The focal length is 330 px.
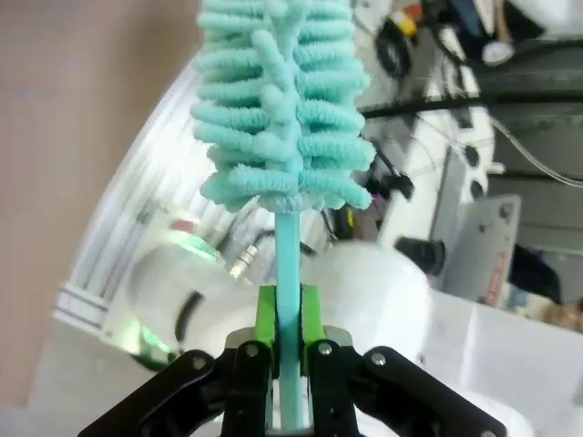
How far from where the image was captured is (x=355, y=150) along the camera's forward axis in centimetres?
10.6

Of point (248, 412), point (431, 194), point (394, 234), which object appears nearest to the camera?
point (248, 412)

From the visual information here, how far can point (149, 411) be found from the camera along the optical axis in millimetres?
72

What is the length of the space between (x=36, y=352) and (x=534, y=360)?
0.713m

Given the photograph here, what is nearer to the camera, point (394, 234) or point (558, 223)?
point (394, 234)

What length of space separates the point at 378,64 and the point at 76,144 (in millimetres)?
793

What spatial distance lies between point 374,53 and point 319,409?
0.918 m

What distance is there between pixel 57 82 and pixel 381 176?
2.135 feet

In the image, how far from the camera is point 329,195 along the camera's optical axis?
0.111m

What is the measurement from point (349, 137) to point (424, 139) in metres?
0.813

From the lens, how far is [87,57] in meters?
0.264

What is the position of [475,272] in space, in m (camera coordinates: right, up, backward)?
(0.479, -0.105, -0.792)

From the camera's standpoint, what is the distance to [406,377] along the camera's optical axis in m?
0.088

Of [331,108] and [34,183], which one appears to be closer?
[331,108]

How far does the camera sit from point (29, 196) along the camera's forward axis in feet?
0.804

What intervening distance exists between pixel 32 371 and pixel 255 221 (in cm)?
39.5

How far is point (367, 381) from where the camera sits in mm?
93

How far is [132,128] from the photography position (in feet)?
1.028

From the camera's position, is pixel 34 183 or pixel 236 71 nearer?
pixel 236 71

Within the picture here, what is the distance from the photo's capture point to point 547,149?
2079 millimetres

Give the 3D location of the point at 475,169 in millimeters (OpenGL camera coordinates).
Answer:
(644, 230, -1055)

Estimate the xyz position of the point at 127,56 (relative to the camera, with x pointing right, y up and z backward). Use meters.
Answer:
(-0.189, 0.196, -0.294)

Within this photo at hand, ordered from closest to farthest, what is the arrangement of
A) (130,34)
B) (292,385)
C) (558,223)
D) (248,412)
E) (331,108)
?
(248,412)
(331,108)
(292,385)
(130,34)
(558,223)
